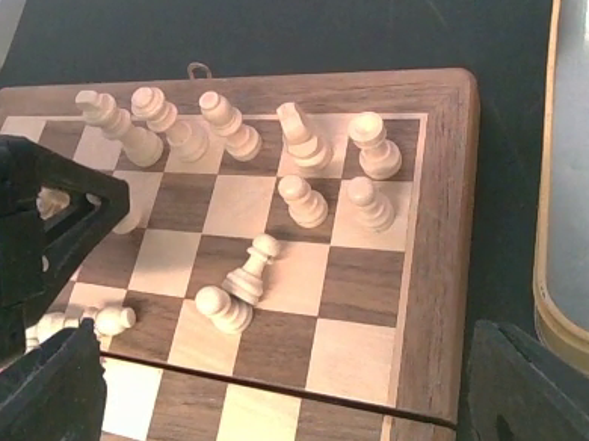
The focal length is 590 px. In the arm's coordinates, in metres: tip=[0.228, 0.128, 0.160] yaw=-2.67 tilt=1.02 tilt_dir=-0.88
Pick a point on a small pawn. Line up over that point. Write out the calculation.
Small pawn: pixel (307, 204)
Going straight down, the gripper lands at: (413, 431)
Offset right in the image: about -0.032 m
Offset up in the image: about 0.083 m
Image right, in the arm's axes = (cos(yaw), sin(yaw)) = (cos(-2.67), sin(-2.67)) = (-0.891, -0.454)
Image up, in the arm's axes = (-sin(yaw), cos(yaw)) = (0.454, -0.891)
Move = offset right * image right + offset up * image up = -0.032 * (-0.891, -0.454) + 0.083 * (0.454, -0.891) = (0.066, -0.059) m
Target = tip + move = (0.228, 0.128) + (0.066, -0.059) = (0.294, 0.069) m
Length of the move = sqrt(0.066^2 + (-0.059)^2) = 0.089 m
Lined up before moving (within 0.02 m)? 0.089 >= 0.02, so no
